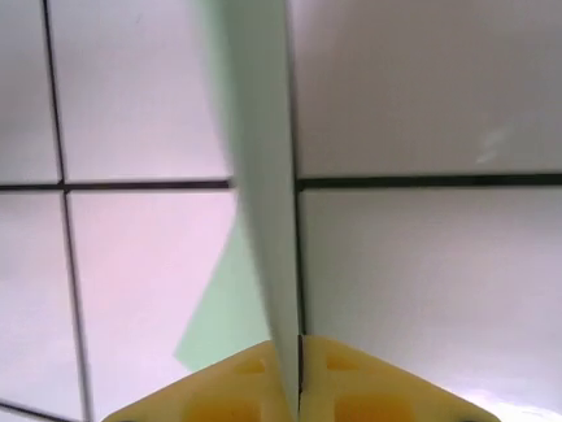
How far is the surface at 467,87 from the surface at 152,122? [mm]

104 mm

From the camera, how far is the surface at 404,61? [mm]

136 mm

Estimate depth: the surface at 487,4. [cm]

12.5 cm

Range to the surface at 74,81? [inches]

7.5 in

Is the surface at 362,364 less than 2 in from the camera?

no

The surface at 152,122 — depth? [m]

0.177 m

